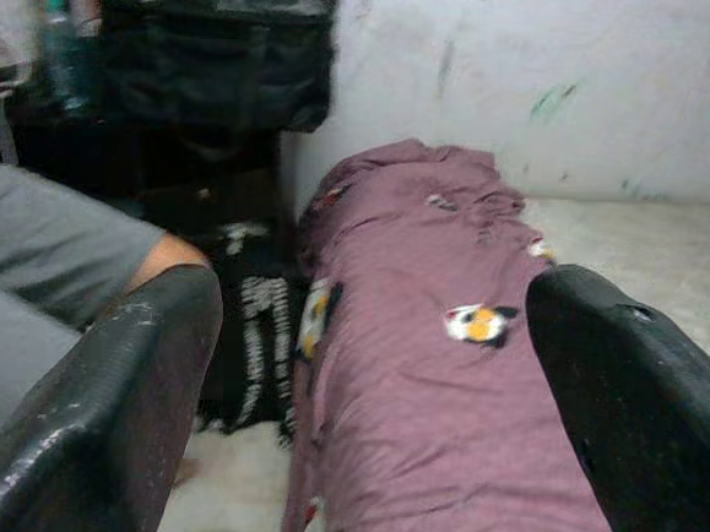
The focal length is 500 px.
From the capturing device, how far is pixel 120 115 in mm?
936

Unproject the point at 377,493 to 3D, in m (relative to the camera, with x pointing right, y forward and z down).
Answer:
(0.023, 0.534, 0.244)

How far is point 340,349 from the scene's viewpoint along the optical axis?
77.5cm

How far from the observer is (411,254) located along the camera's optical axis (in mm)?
984

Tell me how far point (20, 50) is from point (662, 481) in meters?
1.288

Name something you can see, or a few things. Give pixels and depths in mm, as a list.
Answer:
- quilt (439, 374): 697 mm

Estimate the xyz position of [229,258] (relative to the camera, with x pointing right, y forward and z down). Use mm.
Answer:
(-284, 1114, -18)

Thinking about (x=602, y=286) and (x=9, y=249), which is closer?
(x=602, y=286)

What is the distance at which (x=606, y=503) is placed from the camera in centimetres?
7.7

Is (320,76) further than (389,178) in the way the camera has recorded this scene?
No

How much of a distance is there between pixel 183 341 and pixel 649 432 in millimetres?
69

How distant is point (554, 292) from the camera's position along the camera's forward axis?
92 mm

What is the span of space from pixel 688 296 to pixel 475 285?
17.07 inches

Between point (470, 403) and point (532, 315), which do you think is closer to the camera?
point (532, 315)

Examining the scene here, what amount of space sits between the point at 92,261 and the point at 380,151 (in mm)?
831

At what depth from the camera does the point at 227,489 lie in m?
0.977

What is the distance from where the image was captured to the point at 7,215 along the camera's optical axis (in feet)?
2.081

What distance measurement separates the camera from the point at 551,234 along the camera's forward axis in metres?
1.210
